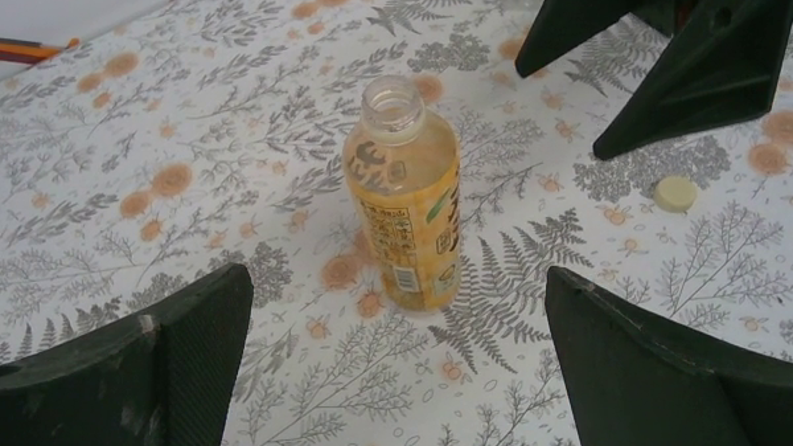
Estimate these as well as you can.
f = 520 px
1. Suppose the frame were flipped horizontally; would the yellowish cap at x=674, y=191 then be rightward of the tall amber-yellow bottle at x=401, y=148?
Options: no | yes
no
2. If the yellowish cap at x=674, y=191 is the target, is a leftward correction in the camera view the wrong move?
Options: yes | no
yes
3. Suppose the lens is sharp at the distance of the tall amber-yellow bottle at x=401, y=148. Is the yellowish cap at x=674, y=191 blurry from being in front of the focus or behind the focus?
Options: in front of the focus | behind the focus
behind the focus
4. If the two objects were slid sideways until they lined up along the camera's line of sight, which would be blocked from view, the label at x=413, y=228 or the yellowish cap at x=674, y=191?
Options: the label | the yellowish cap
the yellowish cap
